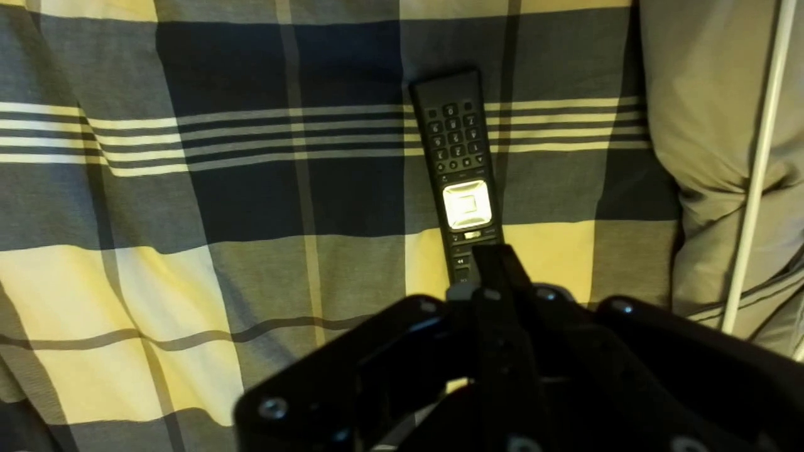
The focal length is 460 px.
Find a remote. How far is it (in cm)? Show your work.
Position in the image: (448, 96)
Edge pixels: (430, 183), (491, 170)
Size in the image = √((491 - 430)² + (183 - 170)²) = 62 px
Real size ≈ 4.6 cm
Depth = focal length × real size / size in the image = 460 × 4.6 / 62 = 34.1 cm
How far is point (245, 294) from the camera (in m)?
0.371
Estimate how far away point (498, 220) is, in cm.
35.5
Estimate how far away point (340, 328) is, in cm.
39.2
